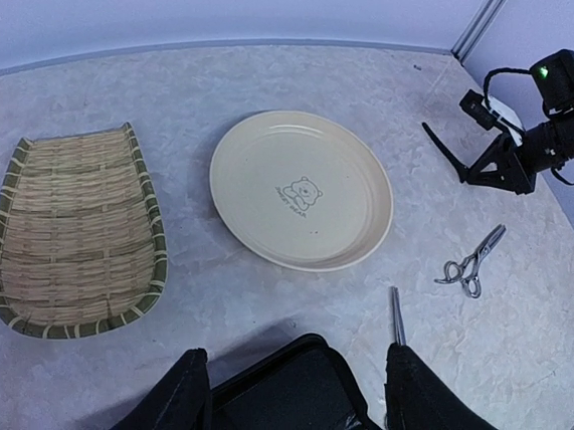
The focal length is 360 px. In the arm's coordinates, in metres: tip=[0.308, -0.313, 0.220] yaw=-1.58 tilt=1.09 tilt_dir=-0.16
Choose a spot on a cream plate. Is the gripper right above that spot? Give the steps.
Cream plate: at (300, 189)
Going straight down, the gripper lands at: (232, 389)
Offset right in the picture ≈ 0.064 m
Offset up in the picture ≈ 0.210 m
Picture right, in the arm's axes = (cos(yaw), sin(yaw)) = (cos(-1.58), sin(-1.58)) = (-0.009, -1.000)
Picture up, in the arm's axes = (-sin(yaw), cos(yaw)) = (1.000, -0.009)
Move = offset right × picture right + offset up × picture up = 0.064 × (-0.009, -1.000) + 0.210 × (1.000, -0.009) = (0.209, -0.066) m
Goal = tip + move = (0.308, -0.313) + (0.209, -0.066) = (0.517, -0.379) m
Distance to move = √(0.209² + (-0.066)²) = 0.219 m
Lined up (within 0.02 m)? 0.219 ≥ 0.02, so no
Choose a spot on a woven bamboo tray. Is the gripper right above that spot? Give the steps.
Woven bamboo tray: at (78, 251)
Going straight down, the gripper lands at: (232, 389)
Offset right in the picture ≈ -0.148 m
Offset up in the picture ≈ 0.106 m
Picture right, in the arm's axes = (cos(yaw), sin(yaw)) = (cos(-1.58), sin(-1.58)) = (-0.009, -1.000)
Picture up, in the arm's axes = (-sin(yaw), cos(yaw)) = (1.000, -0.009)
Move = offset right × picture right + offset up × picture up = -0.148 × (-0.009, -1.000) + 0.106 × (1.000, -0.009) = (0.107, 0.147) m
Goal = tip + move = (0.308, -0.313) + (0.107, 0.147) = (0.415, -0.166) m
Distance to move = √(0.107² + 0.147²) = 0.182 m
Lined up (within 0.02 m)? 0.182 ≥ 0.02, so no
